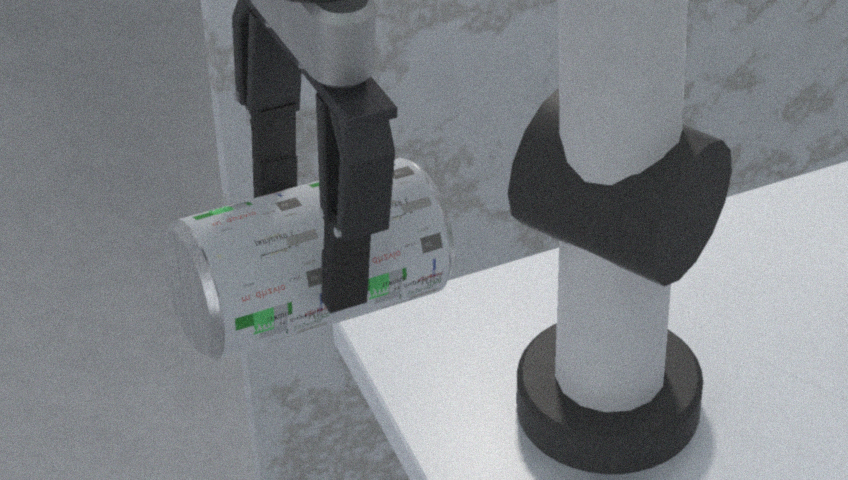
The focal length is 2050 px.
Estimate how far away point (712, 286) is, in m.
1.443
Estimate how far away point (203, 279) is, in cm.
90.0
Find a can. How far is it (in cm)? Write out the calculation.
Pixel: (277, 264)
Endpoints: (171, 297), (447, 214)
Size in pixels = sqrt((447 - 171)^2 + (297 - 214)^2) = 288 px
Actual size ≈ 13.3 cm
Depth = focal length * actual size / size in pixels = 2050 * 13.3 / 288 = 94.7 cm
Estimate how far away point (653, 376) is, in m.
1.300
